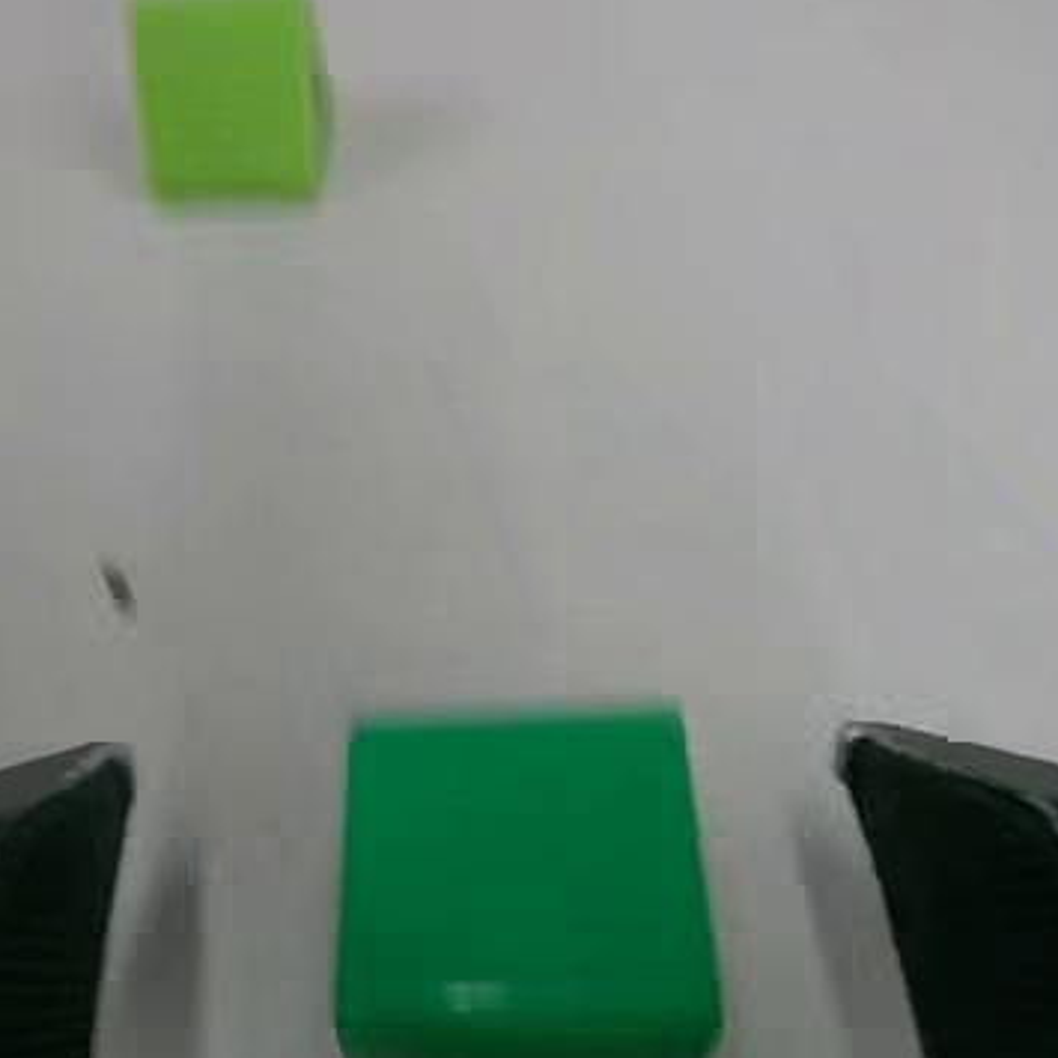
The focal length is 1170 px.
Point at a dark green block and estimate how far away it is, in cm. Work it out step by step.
Location: (526, 913)
Edges: (338, 917), (710, 917)
Size in pixels = 710 - 338 = 372 px
Actual size ≈ 2.9 cm
Depth = focal length · actual size / size in pixels = 1170 · 2.9 / 372 = 9.1 cm
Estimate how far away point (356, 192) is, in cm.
20.8
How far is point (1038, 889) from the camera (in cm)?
7.4
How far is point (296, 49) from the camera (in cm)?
18.9
